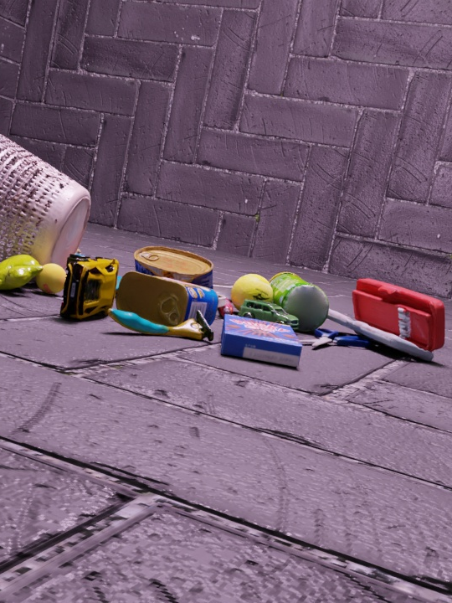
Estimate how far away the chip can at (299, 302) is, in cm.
121.5
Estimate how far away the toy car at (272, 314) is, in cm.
109.7
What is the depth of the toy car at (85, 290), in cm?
90.4
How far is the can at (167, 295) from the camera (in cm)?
95.6
